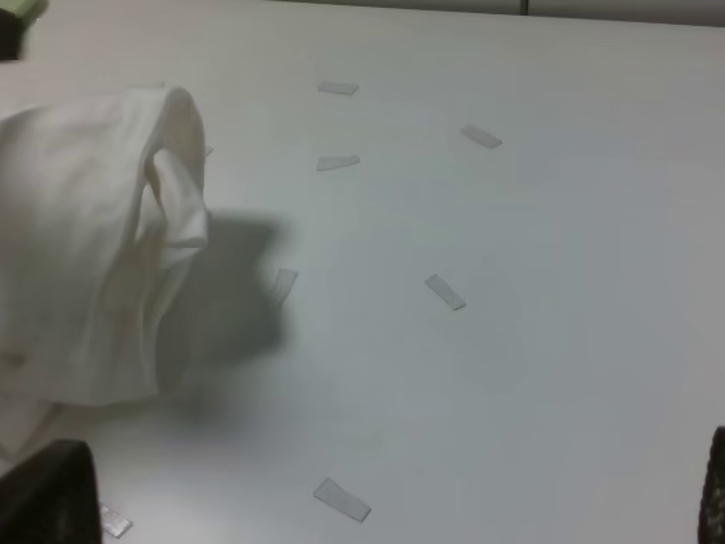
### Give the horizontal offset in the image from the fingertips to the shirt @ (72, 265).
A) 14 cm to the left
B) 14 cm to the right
A)

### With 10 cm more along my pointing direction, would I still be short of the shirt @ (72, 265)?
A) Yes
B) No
A)

